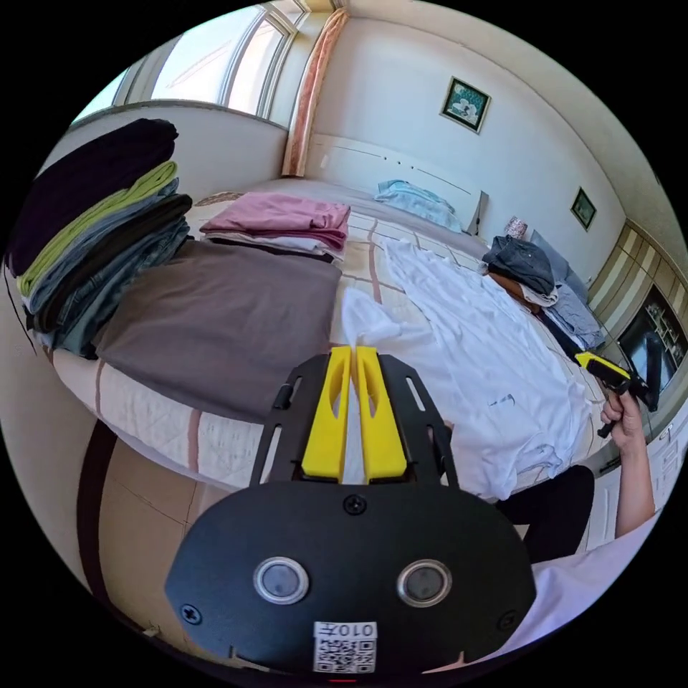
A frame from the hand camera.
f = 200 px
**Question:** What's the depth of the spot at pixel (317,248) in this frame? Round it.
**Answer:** 0.35 meters from the camera.

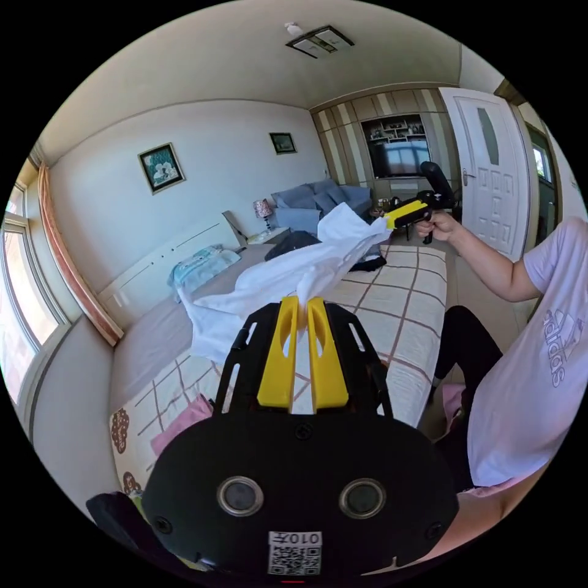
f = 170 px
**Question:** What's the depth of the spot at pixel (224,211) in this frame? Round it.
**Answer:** 2.04 meters from the camera.

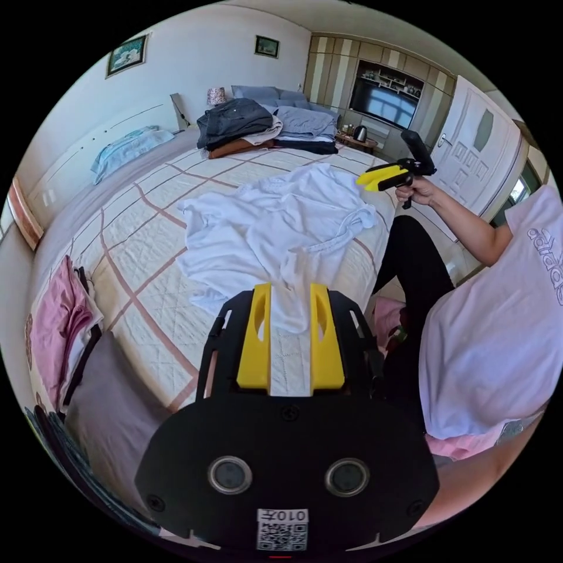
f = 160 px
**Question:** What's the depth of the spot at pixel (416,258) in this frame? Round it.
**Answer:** 0.44 meters from the camera.

